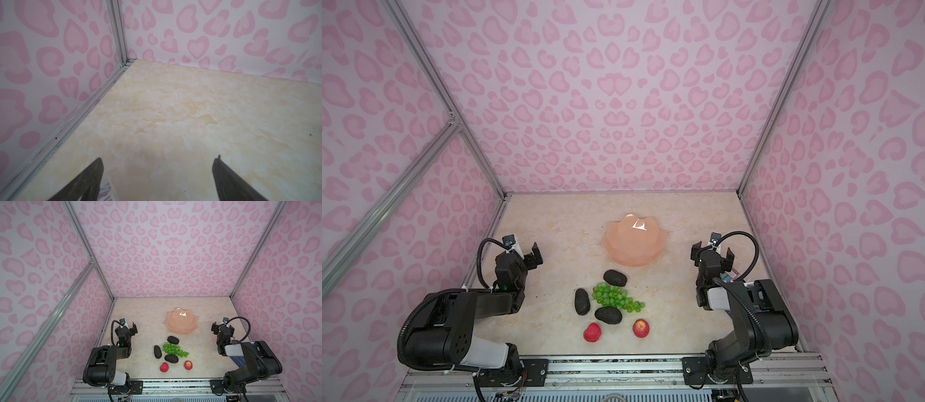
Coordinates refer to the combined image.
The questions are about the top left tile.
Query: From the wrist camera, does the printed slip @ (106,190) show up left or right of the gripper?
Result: Left.
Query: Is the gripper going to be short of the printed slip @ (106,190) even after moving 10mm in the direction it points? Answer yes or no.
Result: Yes.
